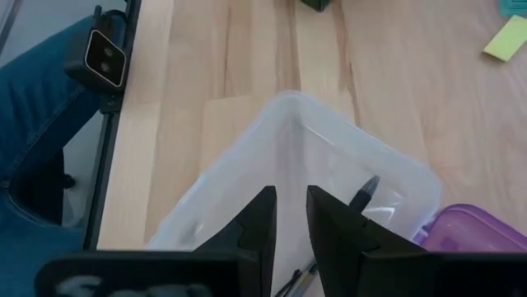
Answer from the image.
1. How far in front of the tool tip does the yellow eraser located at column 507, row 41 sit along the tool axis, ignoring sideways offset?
13.7 cm.
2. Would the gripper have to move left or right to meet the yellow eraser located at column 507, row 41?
Right.
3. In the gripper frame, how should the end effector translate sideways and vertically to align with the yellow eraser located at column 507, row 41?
Right 18.8 cm, up 6.2 cm.
